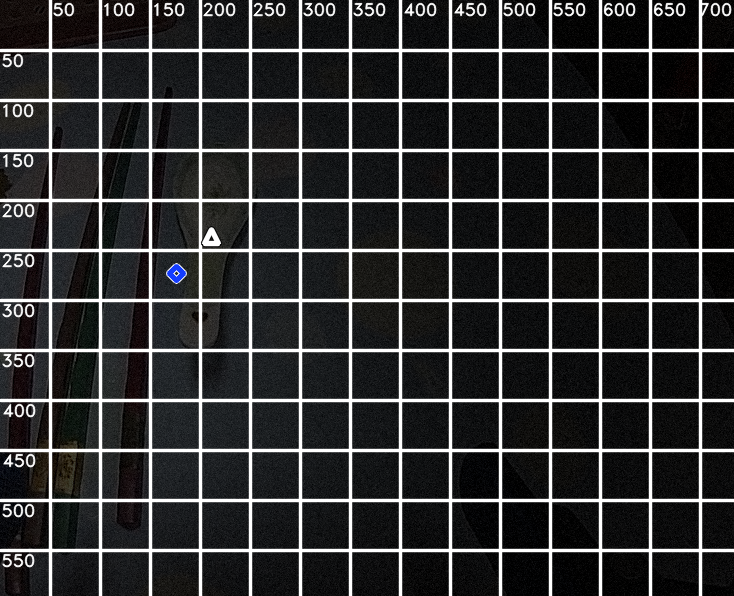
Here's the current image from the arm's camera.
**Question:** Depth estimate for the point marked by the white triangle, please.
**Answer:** Around 21.7 centimetres

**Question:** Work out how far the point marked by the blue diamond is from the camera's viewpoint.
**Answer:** Around 21.0 centimetres

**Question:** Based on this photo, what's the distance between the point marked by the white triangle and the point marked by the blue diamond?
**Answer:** Around 2.2 centimetres

